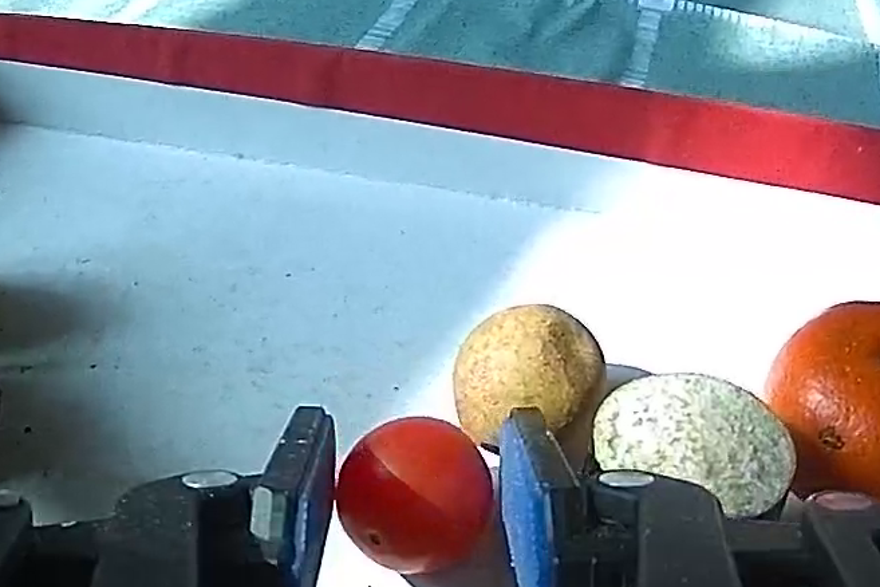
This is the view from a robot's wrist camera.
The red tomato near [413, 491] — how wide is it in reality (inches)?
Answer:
0.9 in
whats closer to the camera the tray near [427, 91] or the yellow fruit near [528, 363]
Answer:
The yellow fruit
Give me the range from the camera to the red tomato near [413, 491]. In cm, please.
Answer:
13.3 cm
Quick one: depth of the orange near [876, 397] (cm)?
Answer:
15.9 cm
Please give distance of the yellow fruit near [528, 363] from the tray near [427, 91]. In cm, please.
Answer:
9.5 cm
